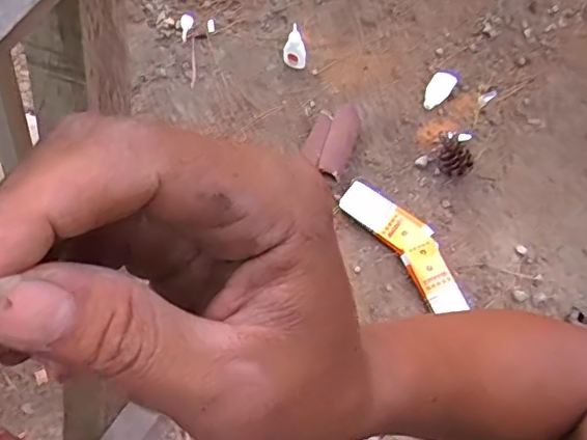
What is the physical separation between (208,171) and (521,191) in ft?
2.44

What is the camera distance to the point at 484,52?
885 mm

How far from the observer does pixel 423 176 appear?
2.641 ft

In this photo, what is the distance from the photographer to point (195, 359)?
5.40 inches

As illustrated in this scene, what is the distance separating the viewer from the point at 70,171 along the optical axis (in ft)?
0.39

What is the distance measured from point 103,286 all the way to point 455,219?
27.86 inches

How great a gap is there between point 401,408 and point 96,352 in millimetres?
127

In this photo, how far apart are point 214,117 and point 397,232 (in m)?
0.30

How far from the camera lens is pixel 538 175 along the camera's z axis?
81.2 centimetres

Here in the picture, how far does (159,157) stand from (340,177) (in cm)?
66.9

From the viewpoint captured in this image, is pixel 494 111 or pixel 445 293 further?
pixel 494 111

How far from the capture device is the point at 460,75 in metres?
0.86

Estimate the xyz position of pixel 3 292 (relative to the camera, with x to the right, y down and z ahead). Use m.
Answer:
(-0.056, 0.014, 0.115)

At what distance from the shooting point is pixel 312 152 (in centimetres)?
79.5

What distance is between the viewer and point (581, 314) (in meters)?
0.74

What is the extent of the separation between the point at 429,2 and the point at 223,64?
0.32 metres

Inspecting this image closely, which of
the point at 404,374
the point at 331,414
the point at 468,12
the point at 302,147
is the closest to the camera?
the point at 331,414

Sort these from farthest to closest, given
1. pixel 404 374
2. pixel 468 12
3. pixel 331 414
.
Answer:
pixel 468 12 → pixel 404 374 → pixel 331 414

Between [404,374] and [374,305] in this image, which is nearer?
[404,374]

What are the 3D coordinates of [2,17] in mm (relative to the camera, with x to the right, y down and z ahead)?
(-59, -41, 120)

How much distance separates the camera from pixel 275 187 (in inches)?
5.71

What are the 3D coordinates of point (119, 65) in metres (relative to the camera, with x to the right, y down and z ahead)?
(-0.083, -0.074, 0.283)

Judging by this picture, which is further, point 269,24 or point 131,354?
point 269,24
